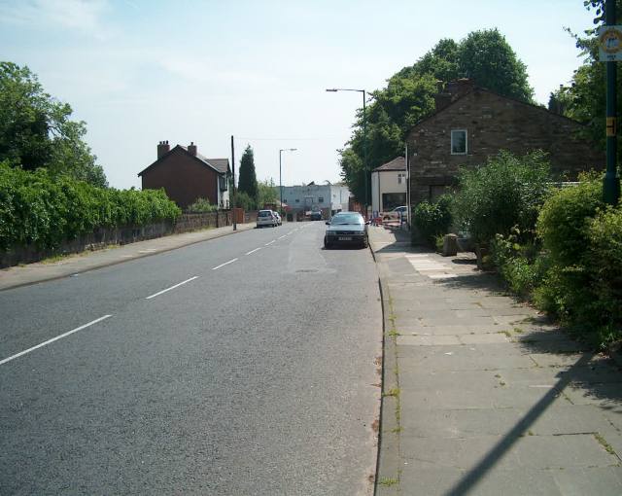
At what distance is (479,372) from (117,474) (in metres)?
3.79

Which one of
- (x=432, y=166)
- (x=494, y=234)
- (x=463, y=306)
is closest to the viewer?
(x=463, y=306)

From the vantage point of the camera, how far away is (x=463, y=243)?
21000 mm

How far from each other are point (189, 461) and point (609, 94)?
698 centimetres

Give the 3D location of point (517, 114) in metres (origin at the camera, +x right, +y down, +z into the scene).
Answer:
(9.79, -6.33, 30.48)

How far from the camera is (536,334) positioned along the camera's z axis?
8.26 meters

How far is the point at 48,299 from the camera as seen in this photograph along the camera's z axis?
45.2 feet

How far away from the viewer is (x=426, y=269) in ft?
57.2

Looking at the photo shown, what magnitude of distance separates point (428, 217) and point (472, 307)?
46.7 feet

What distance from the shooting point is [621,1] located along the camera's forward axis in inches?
639

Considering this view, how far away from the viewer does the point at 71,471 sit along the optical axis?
14.8 ft

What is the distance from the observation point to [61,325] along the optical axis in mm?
10320

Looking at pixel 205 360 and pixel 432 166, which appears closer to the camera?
pixel 205 360

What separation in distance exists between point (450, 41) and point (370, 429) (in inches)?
2833

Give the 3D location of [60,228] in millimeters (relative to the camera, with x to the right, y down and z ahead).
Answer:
(-9446, -752, 24281)

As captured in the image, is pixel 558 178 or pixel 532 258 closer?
pixel 532 258

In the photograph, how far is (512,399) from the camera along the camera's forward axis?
18.5 ft

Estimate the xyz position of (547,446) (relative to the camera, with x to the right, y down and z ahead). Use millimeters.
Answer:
(1665, 1399, 4527)

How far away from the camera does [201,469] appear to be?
449cm

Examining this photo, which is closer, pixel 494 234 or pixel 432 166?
pixel 494 234

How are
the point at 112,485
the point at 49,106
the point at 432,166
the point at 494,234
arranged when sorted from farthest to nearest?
the point at 49,106
the point at 432,166
the point at 494,234
the point at 112,485

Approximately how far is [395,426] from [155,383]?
2783 millimetres

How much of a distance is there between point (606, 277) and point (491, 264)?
823 cm
